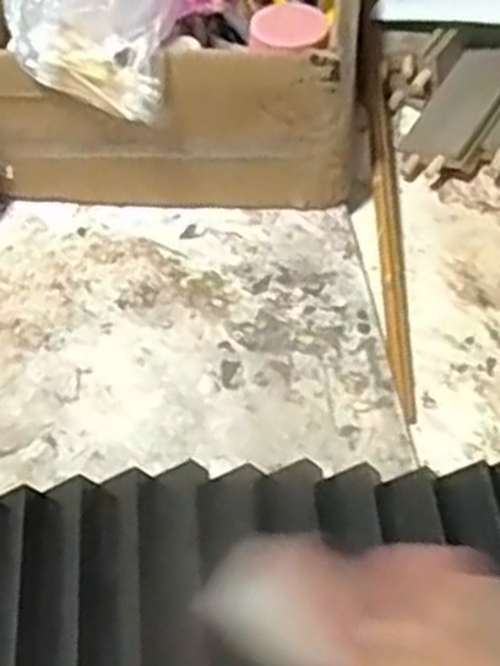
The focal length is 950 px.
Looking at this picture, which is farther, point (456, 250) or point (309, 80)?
point (456, 250)

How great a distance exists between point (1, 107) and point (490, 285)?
341 mm

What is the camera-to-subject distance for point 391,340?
602 millimetres

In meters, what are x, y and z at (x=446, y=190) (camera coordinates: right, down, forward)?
(0.141, -0.102, 0.707)

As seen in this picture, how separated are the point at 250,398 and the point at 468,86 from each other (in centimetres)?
32.5

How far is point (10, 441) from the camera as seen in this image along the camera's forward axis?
1.821 feet

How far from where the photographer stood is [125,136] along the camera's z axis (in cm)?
62.4

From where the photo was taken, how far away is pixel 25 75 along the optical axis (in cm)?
60.2

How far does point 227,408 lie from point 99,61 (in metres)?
0.22

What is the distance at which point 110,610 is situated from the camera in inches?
16.88

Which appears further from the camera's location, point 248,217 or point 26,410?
point 248,217

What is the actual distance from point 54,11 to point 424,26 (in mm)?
307

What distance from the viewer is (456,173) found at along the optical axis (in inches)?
27.83

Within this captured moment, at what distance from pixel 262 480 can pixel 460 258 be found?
0.871 ft

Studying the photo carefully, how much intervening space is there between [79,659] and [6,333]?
257 millimetres

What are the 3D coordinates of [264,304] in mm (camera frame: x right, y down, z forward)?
(9, -18, 621)

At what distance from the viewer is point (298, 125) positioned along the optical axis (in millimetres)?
620

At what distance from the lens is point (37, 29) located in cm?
56.6

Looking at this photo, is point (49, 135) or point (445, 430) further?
point (49, 135)

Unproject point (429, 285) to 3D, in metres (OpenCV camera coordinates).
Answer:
(0.119, -0.031, 0.646)

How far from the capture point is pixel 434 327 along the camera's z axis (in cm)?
62.2
